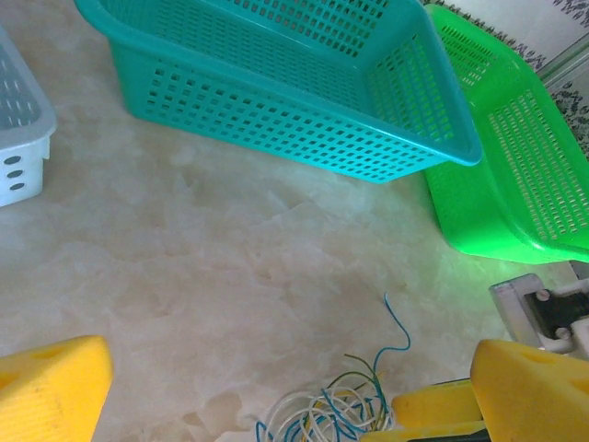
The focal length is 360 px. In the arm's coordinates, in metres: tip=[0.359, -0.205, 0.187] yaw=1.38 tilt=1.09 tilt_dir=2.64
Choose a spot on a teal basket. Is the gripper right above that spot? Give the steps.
Teal basket: at (342, 87)
Going straight down, the gripper lands at: (151, 406)
Gap right in the image ≈ 0.162 m
Gap up in the image ≈ 0.376 m
Image right, in the arm's axes = (cos(yaw), sin(yaw)) = (cos(1.38), sin(1.38)) = (0.190, 0.982)
Image up, in the arm's axes = (-sin(yaw), cos(yaw)) = (-0.982, 0.190)
Move = gap right * image right + gap up * image up = 0.162 * (0.190, 0.982) + 0.376 * (-0.982, 0.190) = (-0.338, 0.231) m
Target = tip + move = (0.359, -0.205) + (-0.338, 0.231) = (0.021, 0.026) m
Distance to move = sqrt((-0.338)^2 + 0.231^2) = 0.409 m
Lined up (within 0.02 m)? 0.409 >= 0.02, so no
